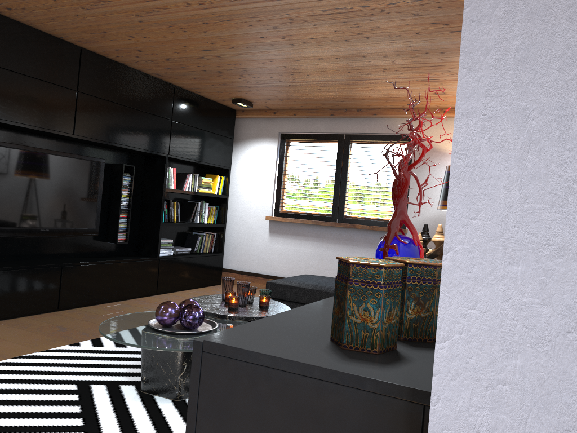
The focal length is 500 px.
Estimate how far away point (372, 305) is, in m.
0.735
